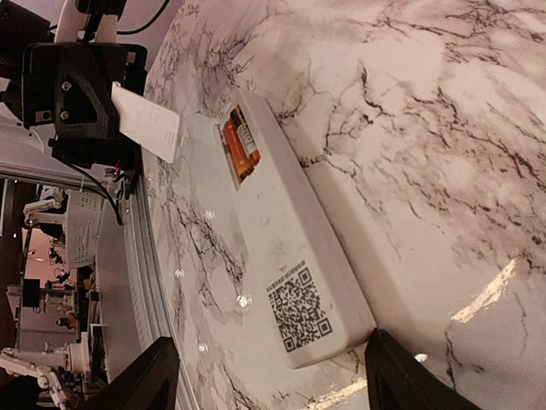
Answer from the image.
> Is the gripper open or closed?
The gripper is open.
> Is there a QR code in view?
Yes, there is.
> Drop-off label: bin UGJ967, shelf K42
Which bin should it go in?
Bin UGJ967
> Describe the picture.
A white device with a QR code and exposed batteries lies on a marble-patterned surface, with black gripper fingers at the bottom edge and a robot arm holding a white piece at the upper left.
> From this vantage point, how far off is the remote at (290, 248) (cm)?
11.1cm.
